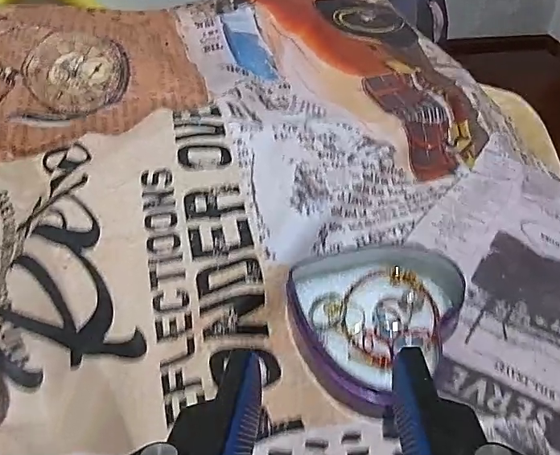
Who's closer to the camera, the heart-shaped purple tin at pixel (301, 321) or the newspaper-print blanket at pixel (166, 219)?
The heart-shaped purple tin is in front.
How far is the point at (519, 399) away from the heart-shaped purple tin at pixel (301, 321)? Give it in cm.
About 12.8 cm apart.
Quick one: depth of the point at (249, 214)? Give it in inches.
It's 13.3 in away.
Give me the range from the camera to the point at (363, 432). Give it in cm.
I'd estimate 23.6 cm.
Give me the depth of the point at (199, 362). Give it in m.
0.256 m.
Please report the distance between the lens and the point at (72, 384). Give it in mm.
It's about 240 mm away.
